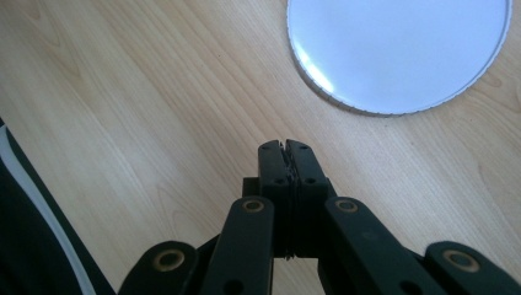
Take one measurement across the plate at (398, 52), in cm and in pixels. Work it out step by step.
Physical size ~ 15.2 cm
Opposite edges: (295, 57), (495, 57)
Size in pixels = 495 - 295 = 200 px
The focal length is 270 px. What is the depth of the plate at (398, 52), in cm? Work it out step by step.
Distance from the camera = focal length * physical size / size in pixels = 270 * 15.2 / 200 = 20.5 cm
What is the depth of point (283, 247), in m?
0.083
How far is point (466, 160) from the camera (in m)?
0.215
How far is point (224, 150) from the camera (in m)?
0.246
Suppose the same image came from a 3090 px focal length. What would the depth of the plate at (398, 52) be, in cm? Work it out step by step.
Distance from the camera = focal length * physical size / size in pixels = 3090 * 15.2 / 200 = 234.8 cm
